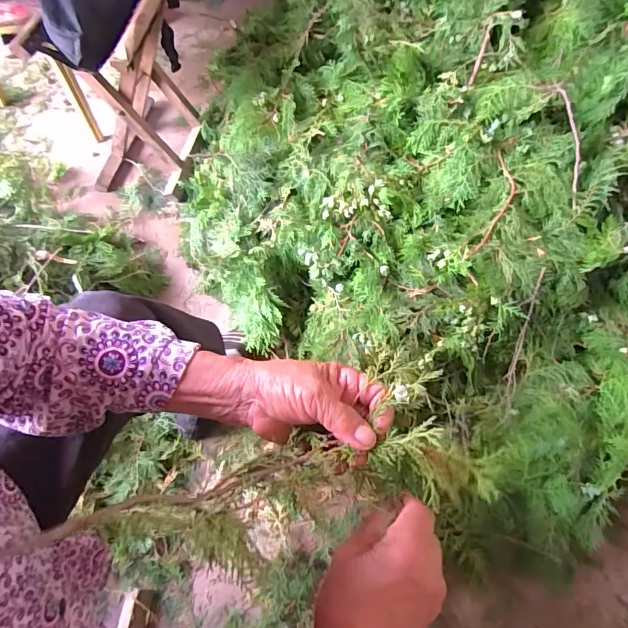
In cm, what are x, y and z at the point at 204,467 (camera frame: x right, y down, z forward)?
(-18.4, 25.8, 72.2)

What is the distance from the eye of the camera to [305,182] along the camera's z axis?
2.685 ft

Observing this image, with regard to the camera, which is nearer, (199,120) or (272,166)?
(272,166)

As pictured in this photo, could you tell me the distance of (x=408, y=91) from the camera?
82.9 centimetres

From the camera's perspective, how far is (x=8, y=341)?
298 mm

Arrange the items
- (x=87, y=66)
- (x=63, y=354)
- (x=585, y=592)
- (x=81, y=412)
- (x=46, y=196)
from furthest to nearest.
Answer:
(x=46, y=196) > (x=87, y=66) > (x=585, y=592) > (x=81, y=412) > (x=63, y=354)

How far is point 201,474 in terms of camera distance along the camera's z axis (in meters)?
0.718

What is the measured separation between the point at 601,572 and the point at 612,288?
444 millimetres

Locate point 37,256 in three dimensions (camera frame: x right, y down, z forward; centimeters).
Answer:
(-49.1, -10.2, 75.3)

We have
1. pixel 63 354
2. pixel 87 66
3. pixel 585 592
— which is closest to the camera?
pixel 63 354

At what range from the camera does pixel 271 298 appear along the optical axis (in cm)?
76.7

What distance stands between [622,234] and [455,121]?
33.4 centimetres

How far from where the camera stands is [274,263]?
2.719 feet

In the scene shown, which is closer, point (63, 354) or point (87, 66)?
point (63, 354)

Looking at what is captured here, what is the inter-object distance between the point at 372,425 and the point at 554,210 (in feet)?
1.928

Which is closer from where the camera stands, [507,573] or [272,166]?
[507,573]

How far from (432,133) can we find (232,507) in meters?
0.744

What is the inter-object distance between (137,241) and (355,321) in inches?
20.70

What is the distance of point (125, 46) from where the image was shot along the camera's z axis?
0.713 meters

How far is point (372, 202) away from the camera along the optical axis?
789 millimetres

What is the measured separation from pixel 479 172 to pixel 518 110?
146mm

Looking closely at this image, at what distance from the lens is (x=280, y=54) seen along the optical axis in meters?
0.971

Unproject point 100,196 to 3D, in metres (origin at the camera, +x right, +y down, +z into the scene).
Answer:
(-0.498, -0.273, 0.997)
